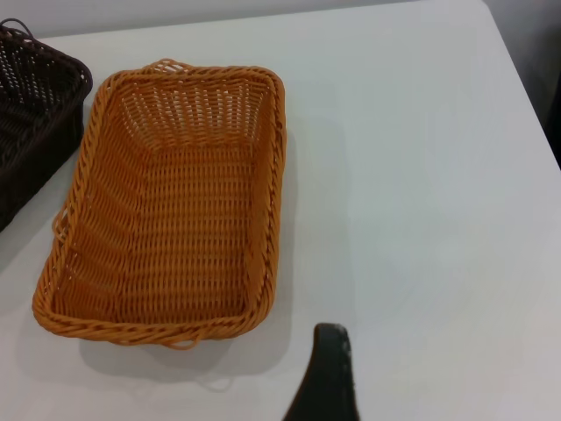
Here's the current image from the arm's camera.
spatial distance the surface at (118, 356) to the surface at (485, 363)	32 centimetres
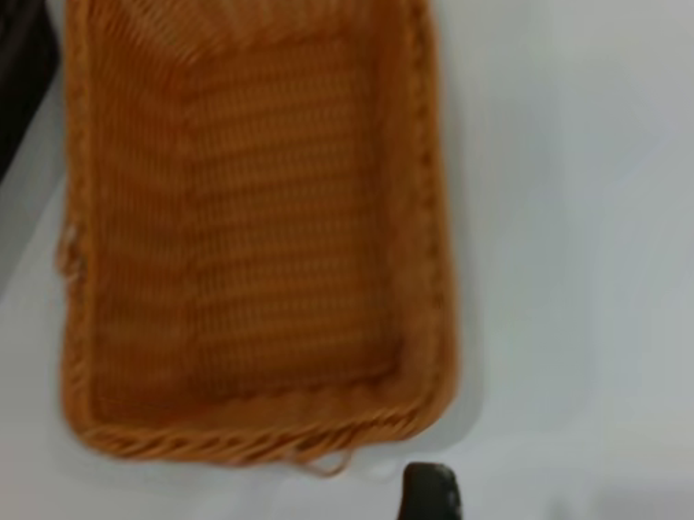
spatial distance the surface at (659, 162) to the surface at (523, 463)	18 centimetres
